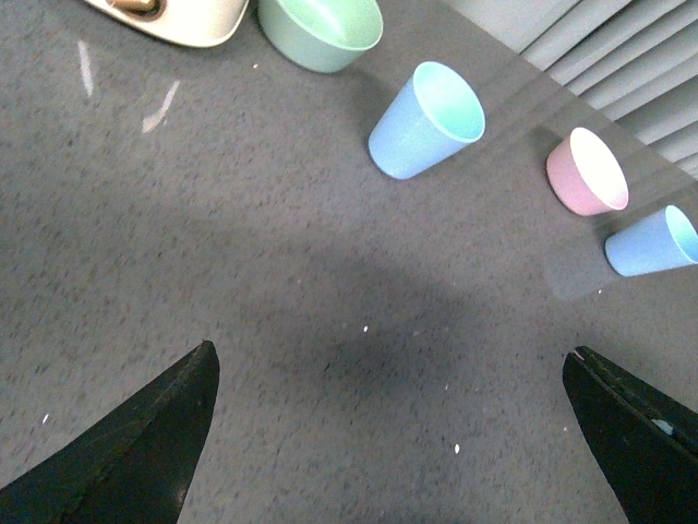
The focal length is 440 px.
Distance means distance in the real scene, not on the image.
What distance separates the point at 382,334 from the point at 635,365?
353 millimetres

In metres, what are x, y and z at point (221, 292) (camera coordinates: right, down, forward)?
(-0.081, 0.015, 0.280)

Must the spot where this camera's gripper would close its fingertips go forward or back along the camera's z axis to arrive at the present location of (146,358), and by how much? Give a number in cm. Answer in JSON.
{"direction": "forward", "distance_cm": 14.0}

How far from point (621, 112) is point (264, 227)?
74.8 cm

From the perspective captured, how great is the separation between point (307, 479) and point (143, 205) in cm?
19.7

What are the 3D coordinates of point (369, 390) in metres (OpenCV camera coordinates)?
(0.015, 0.086, 0.307)

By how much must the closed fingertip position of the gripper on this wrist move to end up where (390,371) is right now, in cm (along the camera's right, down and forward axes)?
(2.3, 5.5, 22.0)

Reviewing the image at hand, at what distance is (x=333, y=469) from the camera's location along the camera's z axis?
0.891 ft

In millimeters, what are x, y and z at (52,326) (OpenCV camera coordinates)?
(-154, 31, 225)

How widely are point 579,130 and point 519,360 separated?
1.106ft

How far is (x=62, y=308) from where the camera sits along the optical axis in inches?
9.04

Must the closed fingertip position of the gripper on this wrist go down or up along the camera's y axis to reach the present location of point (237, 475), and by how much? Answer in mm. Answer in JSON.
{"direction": "down", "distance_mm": 95}

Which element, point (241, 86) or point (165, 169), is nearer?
point (165, 169)

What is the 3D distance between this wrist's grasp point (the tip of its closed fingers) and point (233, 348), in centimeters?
18.8

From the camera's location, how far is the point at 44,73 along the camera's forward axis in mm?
269

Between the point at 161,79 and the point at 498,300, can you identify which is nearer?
the point at 161,79

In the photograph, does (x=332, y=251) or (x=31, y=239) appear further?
(x=332, y=251)

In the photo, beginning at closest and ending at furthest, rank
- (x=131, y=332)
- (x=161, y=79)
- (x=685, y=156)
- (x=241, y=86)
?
(x=131, y=332)
(x=161, y=79)
(x=241, y=86)
(x=685, y=156)

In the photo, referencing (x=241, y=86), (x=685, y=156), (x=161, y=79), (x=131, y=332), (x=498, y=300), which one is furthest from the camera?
(x=685, y=156)

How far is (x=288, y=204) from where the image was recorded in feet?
1.093

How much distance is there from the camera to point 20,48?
26.7cm

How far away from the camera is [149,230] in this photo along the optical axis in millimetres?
270

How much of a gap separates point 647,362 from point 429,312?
13.12 inches

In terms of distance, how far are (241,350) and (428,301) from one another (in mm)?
168

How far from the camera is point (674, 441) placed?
0.234 feet

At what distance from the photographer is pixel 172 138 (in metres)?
0.301

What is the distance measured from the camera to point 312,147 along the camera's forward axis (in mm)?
368
